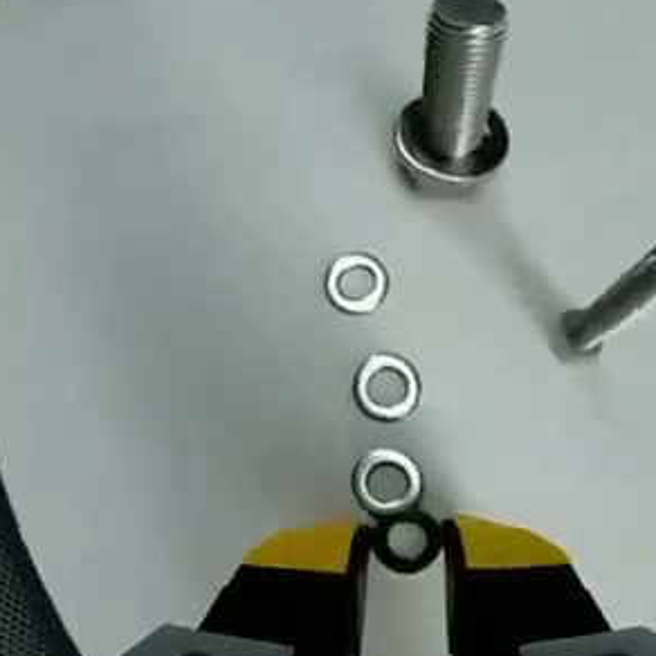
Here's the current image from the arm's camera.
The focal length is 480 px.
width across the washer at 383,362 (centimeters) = 2
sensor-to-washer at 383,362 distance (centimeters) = 14
